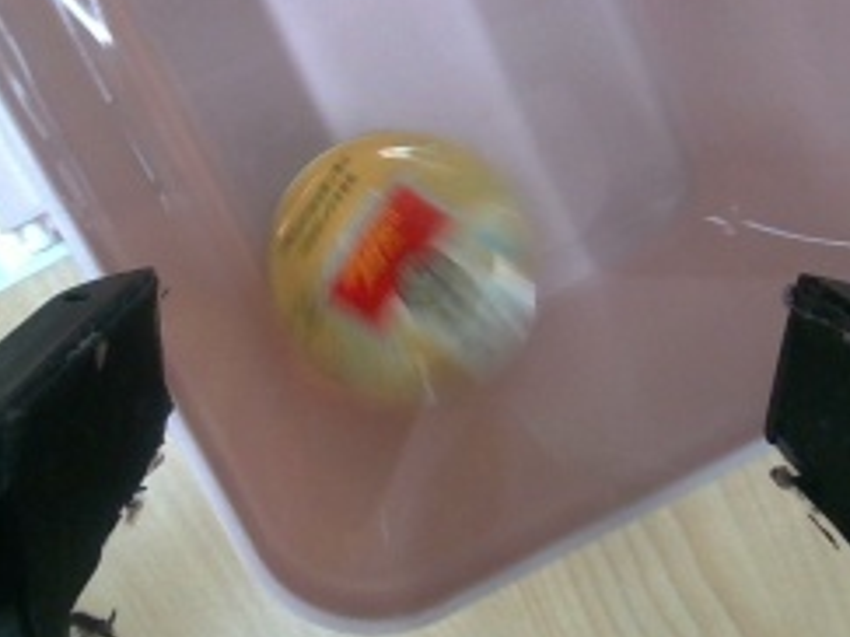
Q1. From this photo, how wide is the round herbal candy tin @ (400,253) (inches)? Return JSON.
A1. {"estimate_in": 3.1}

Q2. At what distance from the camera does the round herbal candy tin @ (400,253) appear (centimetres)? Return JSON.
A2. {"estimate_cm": 22.2}

